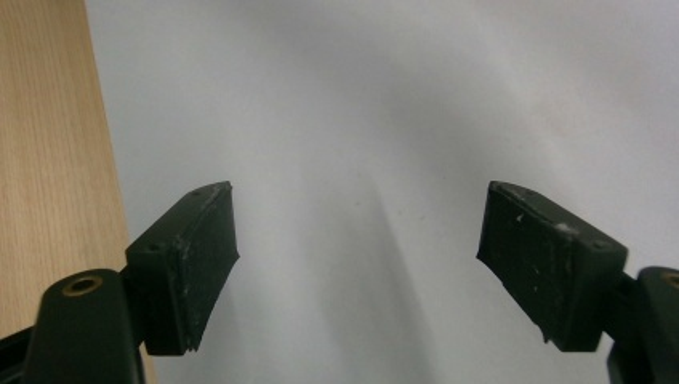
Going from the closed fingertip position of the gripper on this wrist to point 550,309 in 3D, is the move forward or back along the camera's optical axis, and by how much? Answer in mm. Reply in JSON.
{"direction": "back", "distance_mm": 39}

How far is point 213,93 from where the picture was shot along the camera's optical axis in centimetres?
16.6

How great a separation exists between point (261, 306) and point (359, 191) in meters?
0.06

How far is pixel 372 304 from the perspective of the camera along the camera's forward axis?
0.454ft

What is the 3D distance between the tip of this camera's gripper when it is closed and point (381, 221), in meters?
0.04

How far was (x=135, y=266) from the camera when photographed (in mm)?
65

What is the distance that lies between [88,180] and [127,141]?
0.100 feet

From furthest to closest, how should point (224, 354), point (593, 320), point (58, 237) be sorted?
point (58, 237)
point (224, 354)
point (593, 320)

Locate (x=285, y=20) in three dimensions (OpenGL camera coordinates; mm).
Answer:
(-28, 91, -184)

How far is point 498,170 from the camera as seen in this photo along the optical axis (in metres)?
0.16

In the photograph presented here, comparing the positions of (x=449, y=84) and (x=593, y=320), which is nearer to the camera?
(x=593, y=320)

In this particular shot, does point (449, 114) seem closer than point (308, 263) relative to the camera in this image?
No

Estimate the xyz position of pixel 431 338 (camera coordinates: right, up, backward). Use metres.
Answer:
(0.036, -0.058, -0.136)

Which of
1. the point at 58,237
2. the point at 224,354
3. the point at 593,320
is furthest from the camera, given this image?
the point at 58,237

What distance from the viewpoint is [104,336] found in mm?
53

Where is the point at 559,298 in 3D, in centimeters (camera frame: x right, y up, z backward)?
(4.5, -2.2, -7.1)

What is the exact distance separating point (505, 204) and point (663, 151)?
0.15 meters

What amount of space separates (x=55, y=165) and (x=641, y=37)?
320mm

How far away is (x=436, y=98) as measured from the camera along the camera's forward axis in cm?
17.4

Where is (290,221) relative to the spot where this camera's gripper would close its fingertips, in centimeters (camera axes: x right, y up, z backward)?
(-2.9, -0.6, -3.5)

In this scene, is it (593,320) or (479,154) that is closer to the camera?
(593,320)

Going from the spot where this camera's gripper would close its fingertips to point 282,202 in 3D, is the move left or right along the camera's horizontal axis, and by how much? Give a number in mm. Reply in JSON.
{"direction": "left", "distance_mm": 33}

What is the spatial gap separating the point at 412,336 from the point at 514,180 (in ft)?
0.28

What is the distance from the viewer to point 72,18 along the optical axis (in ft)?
0.62

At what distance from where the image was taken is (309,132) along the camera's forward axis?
6.39 inches

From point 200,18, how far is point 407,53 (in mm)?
109

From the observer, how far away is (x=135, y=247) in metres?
0.07
